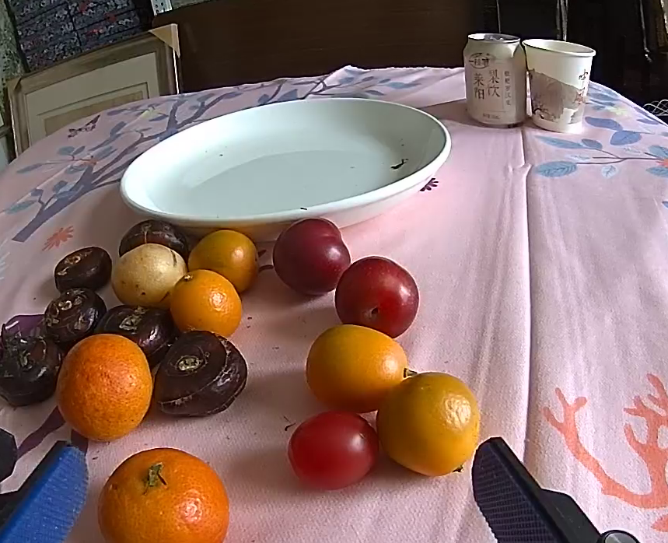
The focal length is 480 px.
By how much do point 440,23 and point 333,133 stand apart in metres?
0.85

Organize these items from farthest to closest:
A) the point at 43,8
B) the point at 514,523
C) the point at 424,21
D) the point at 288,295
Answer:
1. the point at 43,8
2. the point at 424,21
3. the point at 288,295
4. the point at 514,523

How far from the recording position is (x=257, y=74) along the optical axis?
1.21 m

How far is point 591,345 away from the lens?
201 mm

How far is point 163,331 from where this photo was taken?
0.735 ft

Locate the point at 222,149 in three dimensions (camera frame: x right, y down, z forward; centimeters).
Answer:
(-10.3, -11.7, 43.8)

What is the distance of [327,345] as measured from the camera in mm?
185

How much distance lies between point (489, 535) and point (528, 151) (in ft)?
1.09

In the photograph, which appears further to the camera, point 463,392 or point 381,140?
point 381,140

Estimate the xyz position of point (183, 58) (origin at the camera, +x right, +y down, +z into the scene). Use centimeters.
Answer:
(-40.5, -60.7, 121.0)

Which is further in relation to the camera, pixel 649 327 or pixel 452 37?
pixel 452 37

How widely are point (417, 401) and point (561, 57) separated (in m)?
0.37

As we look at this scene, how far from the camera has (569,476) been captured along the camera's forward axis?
14.9 centimetres

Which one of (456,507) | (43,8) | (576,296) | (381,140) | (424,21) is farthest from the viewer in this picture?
(43,8)

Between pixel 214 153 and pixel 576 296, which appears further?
pixel 214 153

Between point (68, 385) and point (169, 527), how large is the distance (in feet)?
0.26

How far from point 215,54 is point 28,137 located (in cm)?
69.2

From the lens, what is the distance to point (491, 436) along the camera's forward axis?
0.556 ft

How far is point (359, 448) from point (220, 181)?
0.952 ft

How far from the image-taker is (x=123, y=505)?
12.4 centimetres

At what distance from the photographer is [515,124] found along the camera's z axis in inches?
17.64

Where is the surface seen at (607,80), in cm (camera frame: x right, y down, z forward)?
(69.4, -48.5, 99.3)

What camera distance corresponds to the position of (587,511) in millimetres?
136
